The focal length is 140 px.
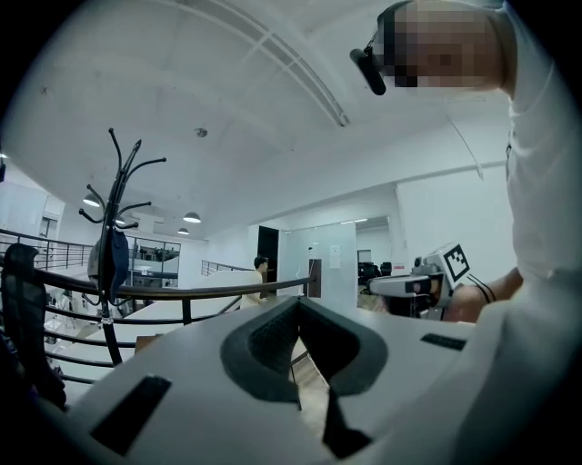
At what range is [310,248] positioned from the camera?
4.475 metres

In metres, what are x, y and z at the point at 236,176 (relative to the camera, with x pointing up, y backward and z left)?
(1.587, -3.567, 1.600)

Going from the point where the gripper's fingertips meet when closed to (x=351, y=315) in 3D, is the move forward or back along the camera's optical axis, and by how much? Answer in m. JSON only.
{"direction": "back", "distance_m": 0.035}

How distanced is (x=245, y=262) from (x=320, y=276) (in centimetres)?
246.3

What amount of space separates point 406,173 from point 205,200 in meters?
5.579

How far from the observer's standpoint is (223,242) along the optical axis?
482.6cm

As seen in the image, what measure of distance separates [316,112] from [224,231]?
4203 mm

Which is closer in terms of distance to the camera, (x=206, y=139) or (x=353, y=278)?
(x=206, y=139)

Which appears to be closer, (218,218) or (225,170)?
(225,170)

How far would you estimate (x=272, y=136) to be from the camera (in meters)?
2.404

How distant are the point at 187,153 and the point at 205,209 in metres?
2.823

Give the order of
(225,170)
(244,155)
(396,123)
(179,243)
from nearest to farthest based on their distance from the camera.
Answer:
(396,123) → (244,155) → (225,170) → (179,243)

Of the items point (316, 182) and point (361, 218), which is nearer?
point (316, 182)

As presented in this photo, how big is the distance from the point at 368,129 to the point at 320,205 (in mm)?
1475

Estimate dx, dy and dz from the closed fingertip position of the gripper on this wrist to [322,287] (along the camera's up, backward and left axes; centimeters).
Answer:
(-159.6, -383.5, -85.1)

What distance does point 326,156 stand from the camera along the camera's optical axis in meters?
2.124

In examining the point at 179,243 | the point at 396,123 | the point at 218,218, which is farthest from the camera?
the point at 179,243

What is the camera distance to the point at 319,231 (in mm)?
4390

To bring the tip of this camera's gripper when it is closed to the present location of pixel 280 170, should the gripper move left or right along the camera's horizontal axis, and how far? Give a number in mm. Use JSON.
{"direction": "left", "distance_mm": 291}

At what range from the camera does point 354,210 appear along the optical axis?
147.07 inches

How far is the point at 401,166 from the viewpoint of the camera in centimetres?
134.7

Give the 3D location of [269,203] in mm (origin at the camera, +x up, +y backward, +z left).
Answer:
(613, -2851, 509)

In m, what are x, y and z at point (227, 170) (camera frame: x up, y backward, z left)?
(1.664, -3.274, 1.748)

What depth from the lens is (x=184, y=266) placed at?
5.194 m

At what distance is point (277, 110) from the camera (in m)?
1.880

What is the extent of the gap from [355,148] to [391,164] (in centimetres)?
63.8

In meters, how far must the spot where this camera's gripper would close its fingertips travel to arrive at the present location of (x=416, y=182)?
1.968
